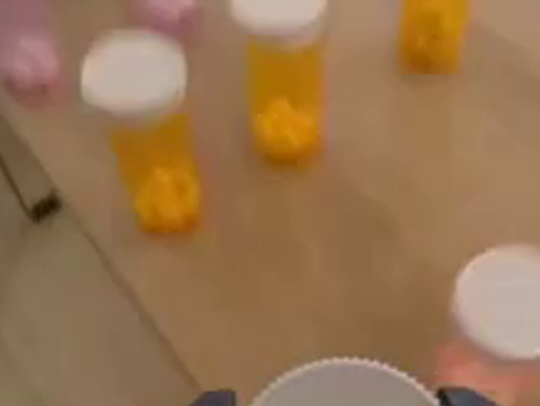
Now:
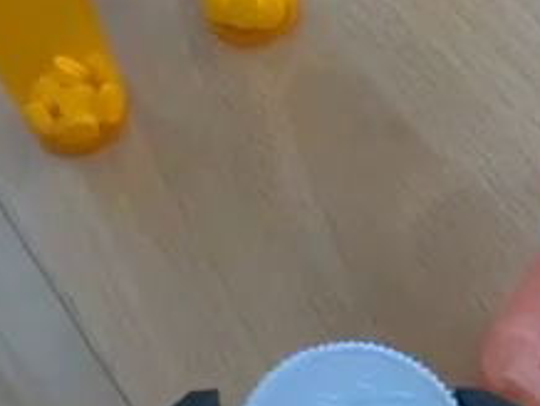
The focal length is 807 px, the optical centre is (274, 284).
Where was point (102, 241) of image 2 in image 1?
[185, 295]
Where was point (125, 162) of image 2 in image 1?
[199, 243]
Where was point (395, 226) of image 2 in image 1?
[383, 285]
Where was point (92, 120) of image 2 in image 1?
[178, 215]
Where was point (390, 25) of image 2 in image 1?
[377, 155]
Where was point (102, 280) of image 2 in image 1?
[186, 320]
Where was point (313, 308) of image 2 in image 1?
[329, 338]
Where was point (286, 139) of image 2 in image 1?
[308, 229]
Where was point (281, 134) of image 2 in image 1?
[305, 226]
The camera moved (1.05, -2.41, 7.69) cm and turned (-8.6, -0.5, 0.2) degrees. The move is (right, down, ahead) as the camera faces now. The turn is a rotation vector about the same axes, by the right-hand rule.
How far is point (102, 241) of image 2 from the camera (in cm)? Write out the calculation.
Same point in image 1: (185, 295)
Lens distortion: small
Without the rotation = (185, 295) rotated by (8.6, 0.5, -0.2) degrees = (191, 174)
Parallax in x = 191 − 102 = 89 px
Pixels from centre = 191 − 274 = -83 px
Depth = (focal length × move right − pixels from centre × move ahead) ÷ parallax = (807 × 1.05 − (-83) × 7.69) ÷ 89 = (847.35 − (-638.27)) ÷ 89 = 1485.62 ÷ 89 = 16.7 cm
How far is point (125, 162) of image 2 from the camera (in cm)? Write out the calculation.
Same point in image 1: (199, 243)
Lens distortion: small
Without the rotation = (199, 243) rotated by (8.6, 0.5, -0.2) degrees = (204, 120)
Parallax in x = 204 − 125 = 79 px
Pixels from centre = 204 − 274 = -70 px
Depth = (focal length × move right − pixels from centre × move ahead) ÷ parallax = (807 × 1.05 − (-70) × 7.69) ÷ 79 = (847.35 − (-538.3)) ÷ 79 = 1385.65 ÷ 79 = 17.5 cm
